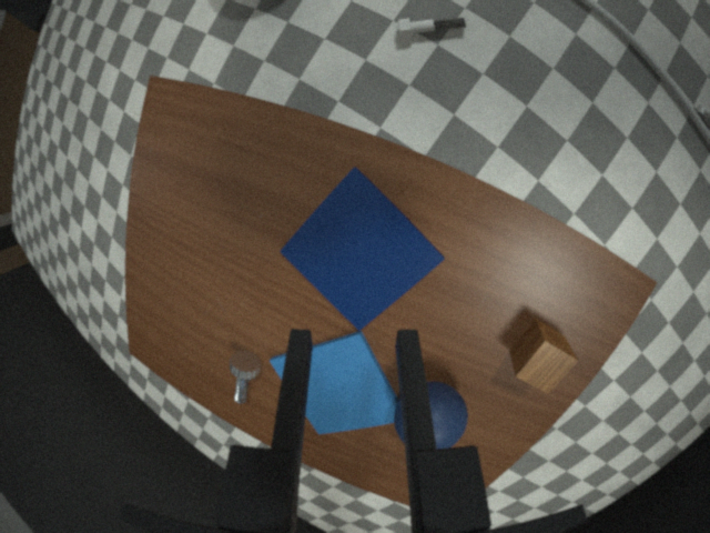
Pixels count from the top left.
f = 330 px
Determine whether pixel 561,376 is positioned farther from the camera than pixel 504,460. no
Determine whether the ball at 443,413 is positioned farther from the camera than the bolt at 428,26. yes
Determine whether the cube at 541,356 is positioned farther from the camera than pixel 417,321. no
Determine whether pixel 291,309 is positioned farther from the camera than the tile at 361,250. yes
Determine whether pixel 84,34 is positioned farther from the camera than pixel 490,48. yes
